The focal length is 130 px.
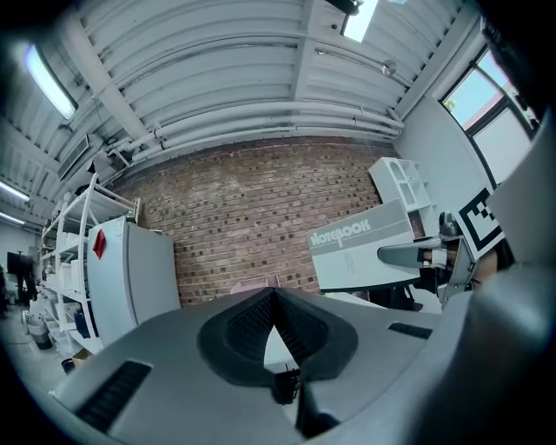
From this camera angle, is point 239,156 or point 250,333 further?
point 239,156

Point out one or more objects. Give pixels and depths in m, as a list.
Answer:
- notebook (360, 247): 0.209 m

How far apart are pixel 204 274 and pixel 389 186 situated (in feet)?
6.782

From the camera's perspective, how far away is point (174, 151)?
4.078ft

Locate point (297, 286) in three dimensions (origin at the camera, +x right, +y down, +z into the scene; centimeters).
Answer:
(17.4, 55.1, 106.7)

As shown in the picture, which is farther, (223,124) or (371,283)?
(223,124)

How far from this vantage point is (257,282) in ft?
3.440

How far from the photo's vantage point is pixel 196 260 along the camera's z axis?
1.044m

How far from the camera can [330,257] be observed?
248 millimetres

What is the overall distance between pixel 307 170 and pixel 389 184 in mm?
948

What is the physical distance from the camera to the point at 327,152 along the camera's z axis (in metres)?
1.471

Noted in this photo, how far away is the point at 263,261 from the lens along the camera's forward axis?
3.601ft

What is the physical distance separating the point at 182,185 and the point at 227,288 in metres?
1.150

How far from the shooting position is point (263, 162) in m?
1.344

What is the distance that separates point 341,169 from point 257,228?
1.197m

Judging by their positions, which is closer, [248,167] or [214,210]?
[214,210]

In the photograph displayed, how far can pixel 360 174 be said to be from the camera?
4.705ft

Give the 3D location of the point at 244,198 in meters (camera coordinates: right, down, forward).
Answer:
(-0.315, -0.234, 1.223)
